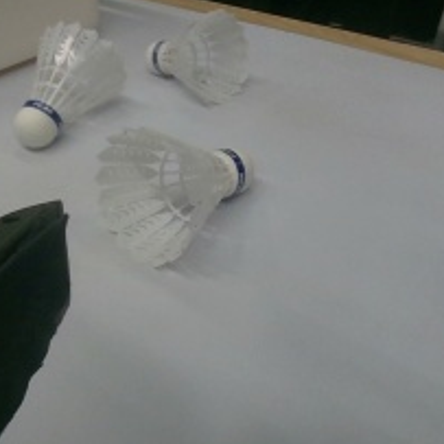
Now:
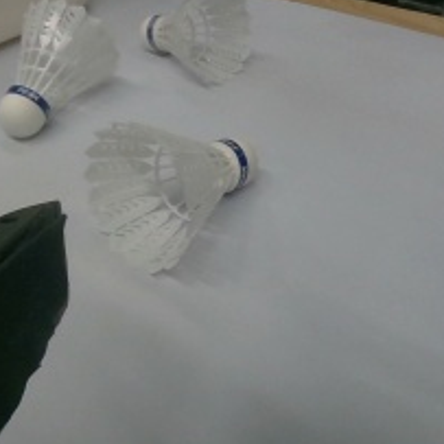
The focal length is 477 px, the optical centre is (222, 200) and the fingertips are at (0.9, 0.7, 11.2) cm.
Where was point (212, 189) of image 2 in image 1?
[211, 193]
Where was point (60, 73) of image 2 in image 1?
[72, 90]
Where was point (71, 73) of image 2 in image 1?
[81, 91]
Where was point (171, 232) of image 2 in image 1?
[174, 232]
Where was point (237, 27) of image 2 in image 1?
[236, 53]
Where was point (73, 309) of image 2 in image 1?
[74, 308]
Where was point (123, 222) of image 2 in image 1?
[130, 222]
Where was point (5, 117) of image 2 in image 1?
[20, 128]
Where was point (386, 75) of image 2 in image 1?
[373, 98]
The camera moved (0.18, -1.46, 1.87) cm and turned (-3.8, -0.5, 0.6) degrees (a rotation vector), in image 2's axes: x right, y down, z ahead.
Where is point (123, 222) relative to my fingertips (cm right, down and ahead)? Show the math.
Match in image 1: (130, 222)
Lens distortion: small
Without the rotation = (130, 222) rotated by (3.8, 0.5, -0.6) degrees = (134, 191)
Disparity in y = 191 − 222 = -31 px
Pixels from centre = 191 − 200 = -9 px
Depth = (focal length × move down − pixels from centre × move ahead) / disparity = (477 × (-1.46) − (-9) × 1.87) / (-31) = (-696.42 − (-16.83)) / (-31) = -679.59 / (-31) = 21.9 cm
Right of the camera = (x − centre x) × depth / focal length = (123 − 222) × 21.9 / 477 = -4.5 cm
Down from the camera = (y − centre y) × depth / focal length = (222 − 200) × 21.9 / 477 = 1.0 cm
From the fingertips = (right, down, depth) − fingertips = (-4.5, 1.0, 21.9) − (0.9, 0.7, 11.2) = (-5.4, 0.3, 10.7) cm
Would closing now pinch that exact spot? no
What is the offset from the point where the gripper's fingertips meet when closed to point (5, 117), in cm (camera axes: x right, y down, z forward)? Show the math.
Match in image 1: (20, 128)
Lens distortion: small
Without the rotation = (20, 128) rotated by (3.8, 0.5, -0.6) degrees = (22, 98)
Disparity in y = 98 − 117 = -19 px
Pixels from centre = 98 − 200 = -102 px
Depth = (focal length × move down − pixels from centre × move ahead) / disparity = (477 × (-1.46) − (-102) × 1.87) / (-19) = (-696.42 − (-190.74)) / (-19) = -505.68 / (-19) = 26.6 cm
Right of the camera = (x − centre x) × depth / focal length = (5 − 222) × 26.6 / 477 = -12.1 cm
Down from the camera = (y − centre y) × depth / focal length = (117 − 200) × 26.6 / 477 = -4.6 cm
From the fingertips = (right, down, depth) − fingertips = (-12.1, -4.6, 26.6) − (0.9, 0.7, 11.2) = (-13.0, -5.3, 15.4) cm
Would closing now pinch that exact spot? no
